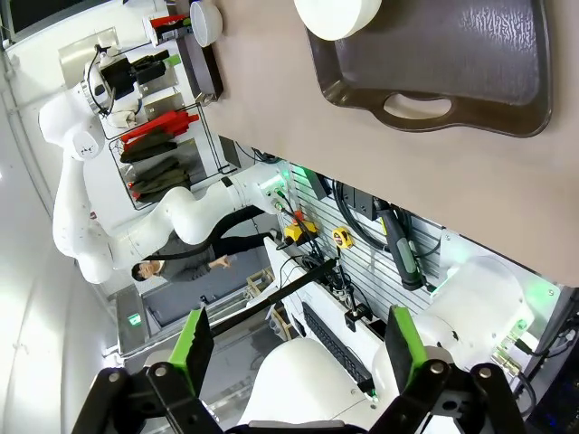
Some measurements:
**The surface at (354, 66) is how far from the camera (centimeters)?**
35.5 centimeters

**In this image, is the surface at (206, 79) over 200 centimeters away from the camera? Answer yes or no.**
No

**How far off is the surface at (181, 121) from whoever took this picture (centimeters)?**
375.6 centimeters

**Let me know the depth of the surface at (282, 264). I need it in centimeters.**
125.3 centimeters

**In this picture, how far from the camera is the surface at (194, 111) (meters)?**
3.860 meters

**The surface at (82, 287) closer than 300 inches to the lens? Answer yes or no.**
Yes

